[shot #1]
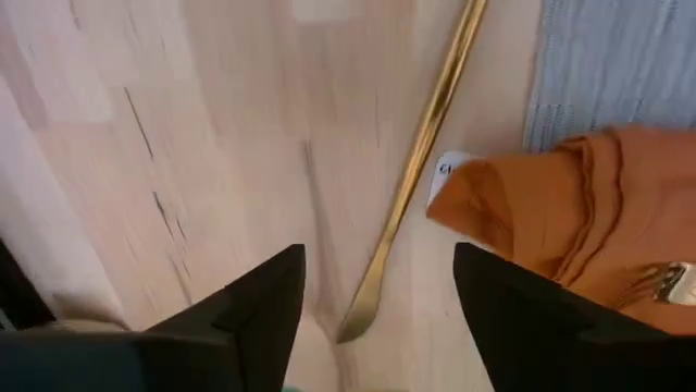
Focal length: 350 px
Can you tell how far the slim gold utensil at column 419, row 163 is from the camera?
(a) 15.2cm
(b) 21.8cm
(a) 15.2cm
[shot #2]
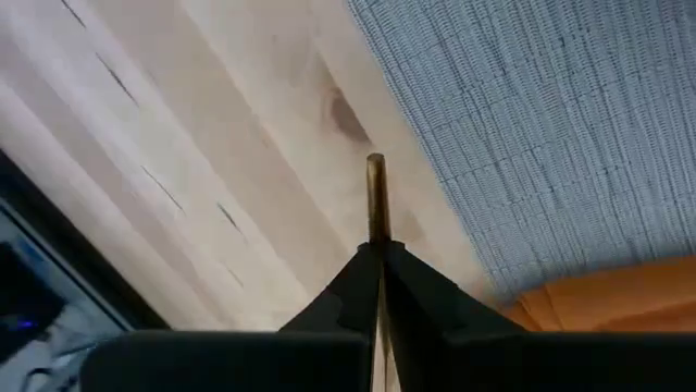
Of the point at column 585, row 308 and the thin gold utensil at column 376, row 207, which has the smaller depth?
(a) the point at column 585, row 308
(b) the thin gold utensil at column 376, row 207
(b) the thin gold utensil at column 376, row 207
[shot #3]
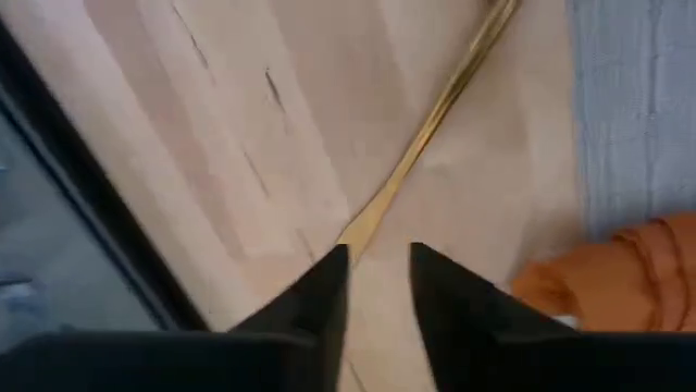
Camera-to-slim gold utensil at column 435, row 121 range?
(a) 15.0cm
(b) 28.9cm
(a) 15.0cm
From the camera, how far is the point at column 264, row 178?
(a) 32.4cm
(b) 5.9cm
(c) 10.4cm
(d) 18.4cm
(d) 18.4cm
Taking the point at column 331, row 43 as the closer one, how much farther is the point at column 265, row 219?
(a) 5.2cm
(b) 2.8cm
(a) 5.2cm
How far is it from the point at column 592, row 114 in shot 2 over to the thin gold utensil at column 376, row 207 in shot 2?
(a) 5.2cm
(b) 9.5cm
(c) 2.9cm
(b) 9.5cm
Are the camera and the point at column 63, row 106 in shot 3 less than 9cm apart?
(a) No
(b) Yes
(a) No
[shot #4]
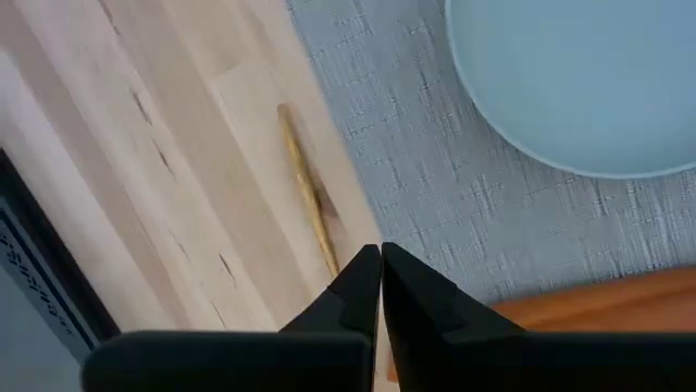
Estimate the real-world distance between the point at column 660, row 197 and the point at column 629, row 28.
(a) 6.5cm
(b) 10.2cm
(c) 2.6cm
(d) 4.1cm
(b) 10.2cm
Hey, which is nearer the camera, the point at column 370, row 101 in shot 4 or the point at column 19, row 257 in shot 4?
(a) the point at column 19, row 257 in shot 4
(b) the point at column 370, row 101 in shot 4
(b) the point at column 370, row 101 in shot 4
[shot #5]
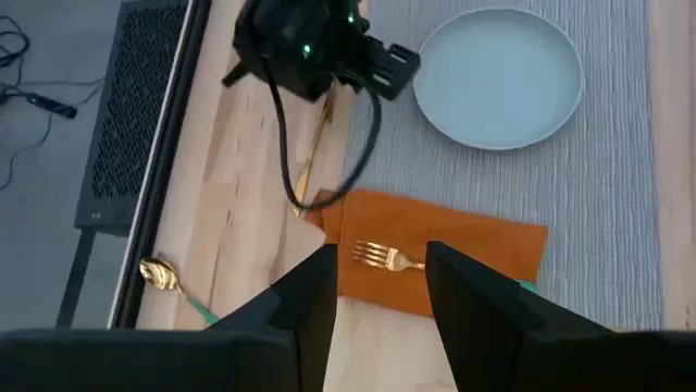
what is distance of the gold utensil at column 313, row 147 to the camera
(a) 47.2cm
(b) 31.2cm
(a) 47.2cm
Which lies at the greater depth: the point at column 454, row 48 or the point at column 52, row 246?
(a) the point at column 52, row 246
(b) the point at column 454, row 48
(a) the point at column 52, row 246
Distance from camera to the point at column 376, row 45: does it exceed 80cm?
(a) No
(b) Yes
(a) No
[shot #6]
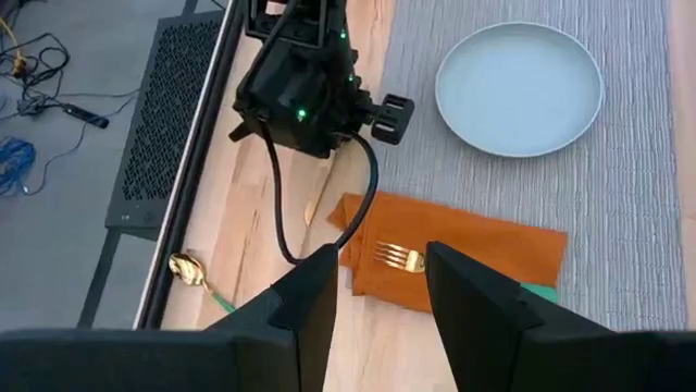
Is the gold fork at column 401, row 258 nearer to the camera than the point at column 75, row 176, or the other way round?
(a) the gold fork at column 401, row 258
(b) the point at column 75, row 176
(a) the gold fork at column 401, row 258
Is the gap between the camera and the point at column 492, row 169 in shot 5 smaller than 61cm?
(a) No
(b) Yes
(b) Yes
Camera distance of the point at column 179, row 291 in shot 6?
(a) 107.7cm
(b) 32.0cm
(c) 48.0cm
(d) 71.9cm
(c) 48.0cm
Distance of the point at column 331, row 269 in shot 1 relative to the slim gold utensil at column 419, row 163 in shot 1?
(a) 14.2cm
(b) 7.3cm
(b) 7.3cm
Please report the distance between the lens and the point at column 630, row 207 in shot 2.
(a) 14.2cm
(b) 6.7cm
(a) 14.2cm
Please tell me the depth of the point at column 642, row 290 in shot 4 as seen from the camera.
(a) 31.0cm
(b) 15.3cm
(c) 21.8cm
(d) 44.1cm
(c) 21.8cm
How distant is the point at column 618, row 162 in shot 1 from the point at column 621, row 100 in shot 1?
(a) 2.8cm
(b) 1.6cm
(a) 2.8cm
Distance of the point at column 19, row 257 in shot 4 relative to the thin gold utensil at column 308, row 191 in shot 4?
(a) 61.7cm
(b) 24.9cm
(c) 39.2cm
(b) 24.9cm
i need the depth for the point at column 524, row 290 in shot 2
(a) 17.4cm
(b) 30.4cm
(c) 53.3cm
(a) 17.4cm
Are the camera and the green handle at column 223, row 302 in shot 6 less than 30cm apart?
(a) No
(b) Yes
(a) No
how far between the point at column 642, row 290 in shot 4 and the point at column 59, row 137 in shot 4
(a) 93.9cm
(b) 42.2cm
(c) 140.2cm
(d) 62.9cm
(b) 42.2cm
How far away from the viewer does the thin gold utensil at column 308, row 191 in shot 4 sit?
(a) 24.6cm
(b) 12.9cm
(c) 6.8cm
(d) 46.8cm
(a) 24.6cm
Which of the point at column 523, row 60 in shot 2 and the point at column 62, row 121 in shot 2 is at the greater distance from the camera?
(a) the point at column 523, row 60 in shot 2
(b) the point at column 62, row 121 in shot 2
(b) the point at column 62, row 121 in shot 2
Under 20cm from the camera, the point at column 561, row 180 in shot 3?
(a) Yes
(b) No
(a) Yes
